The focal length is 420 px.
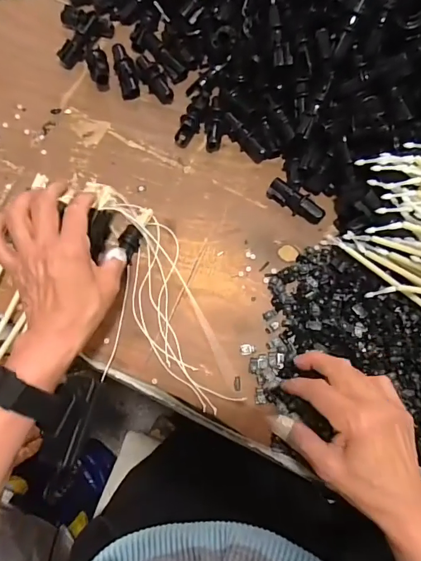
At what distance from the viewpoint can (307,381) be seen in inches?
13.28

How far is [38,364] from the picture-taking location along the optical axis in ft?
1.034

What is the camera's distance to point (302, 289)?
43.2 cm

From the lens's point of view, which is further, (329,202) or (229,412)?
(329,202)

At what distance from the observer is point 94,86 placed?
51.3 centimetres

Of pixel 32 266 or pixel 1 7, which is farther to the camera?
pixel 1 7

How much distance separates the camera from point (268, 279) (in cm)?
44.5

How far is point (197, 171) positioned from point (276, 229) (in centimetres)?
11.4

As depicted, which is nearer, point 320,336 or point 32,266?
point 32,266

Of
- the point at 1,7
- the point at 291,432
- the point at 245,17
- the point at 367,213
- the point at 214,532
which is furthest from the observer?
the point at 1,7

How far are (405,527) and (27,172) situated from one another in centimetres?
49.1

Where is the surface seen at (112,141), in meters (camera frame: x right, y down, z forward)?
(-0.115, -0.163, 0.495)

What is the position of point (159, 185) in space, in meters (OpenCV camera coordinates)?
(-0.058, -0.108, 0.481)

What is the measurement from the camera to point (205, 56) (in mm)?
513

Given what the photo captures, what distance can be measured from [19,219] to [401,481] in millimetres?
352

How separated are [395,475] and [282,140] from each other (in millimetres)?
341

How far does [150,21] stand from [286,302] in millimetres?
383

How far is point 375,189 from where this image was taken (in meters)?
0.398

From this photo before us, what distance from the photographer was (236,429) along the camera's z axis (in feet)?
1.311

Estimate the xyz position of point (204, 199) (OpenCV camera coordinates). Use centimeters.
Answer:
(-0.7, -9.1, 47.6)

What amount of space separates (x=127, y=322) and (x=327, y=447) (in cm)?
22.6

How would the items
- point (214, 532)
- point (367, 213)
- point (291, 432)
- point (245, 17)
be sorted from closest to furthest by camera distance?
point (291, 432) → point (214, 532) → point (367, 213) → point (245, 17)

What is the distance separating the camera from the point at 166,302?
1.425 feet
